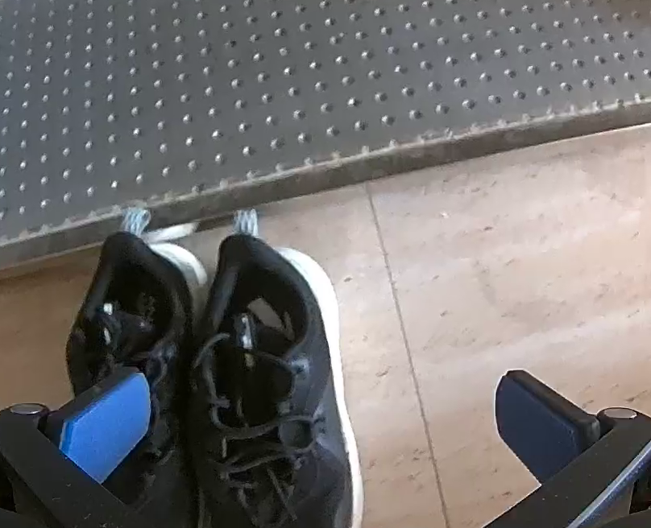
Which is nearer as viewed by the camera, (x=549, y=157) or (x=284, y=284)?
(x=284, y=284)

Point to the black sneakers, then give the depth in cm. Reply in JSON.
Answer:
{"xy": [220, 377], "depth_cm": 33.5}

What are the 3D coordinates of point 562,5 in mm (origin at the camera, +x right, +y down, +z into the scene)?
(198, -213, 439)

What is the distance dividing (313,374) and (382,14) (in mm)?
286

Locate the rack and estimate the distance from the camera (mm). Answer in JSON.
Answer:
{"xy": [311, 55], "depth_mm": 438}

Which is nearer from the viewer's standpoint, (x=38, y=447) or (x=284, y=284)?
(x=38, y=447)

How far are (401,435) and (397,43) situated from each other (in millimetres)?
288

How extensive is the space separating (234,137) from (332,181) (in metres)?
0.078

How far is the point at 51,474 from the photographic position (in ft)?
0.250

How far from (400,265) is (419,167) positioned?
0.233 feet

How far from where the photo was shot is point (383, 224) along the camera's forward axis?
1.451 ft

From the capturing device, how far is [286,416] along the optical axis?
1.070ft

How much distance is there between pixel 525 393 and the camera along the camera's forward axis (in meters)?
0.120

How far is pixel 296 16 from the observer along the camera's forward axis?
0.451 m

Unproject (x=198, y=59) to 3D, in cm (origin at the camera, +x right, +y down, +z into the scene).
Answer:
(-9.9, -15.9, 44.6)

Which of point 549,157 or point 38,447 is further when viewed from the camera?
point 549,157

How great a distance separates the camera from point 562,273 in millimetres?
423

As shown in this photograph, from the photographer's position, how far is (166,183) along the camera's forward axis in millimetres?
414

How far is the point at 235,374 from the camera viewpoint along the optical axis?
0.334 metres
